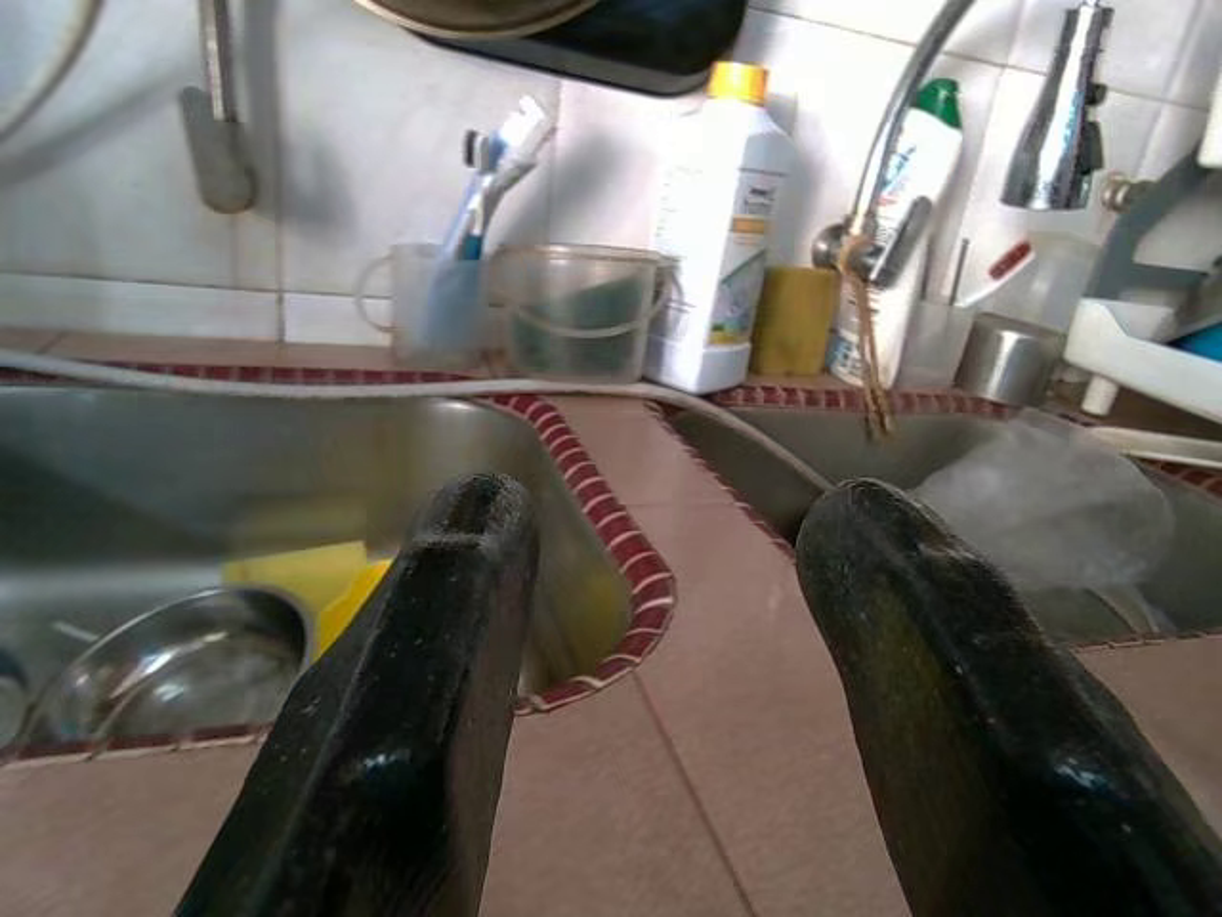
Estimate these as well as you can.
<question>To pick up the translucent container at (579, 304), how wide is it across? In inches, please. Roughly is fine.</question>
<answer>4 inches</answer>
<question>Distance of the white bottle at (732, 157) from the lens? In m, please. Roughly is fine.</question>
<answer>0.50 metres</answer>
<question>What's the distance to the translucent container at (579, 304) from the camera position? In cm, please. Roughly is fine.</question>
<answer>49 centimetres</answer>
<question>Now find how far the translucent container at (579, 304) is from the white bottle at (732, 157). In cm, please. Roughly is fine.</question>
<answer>14 centimetres</answer>
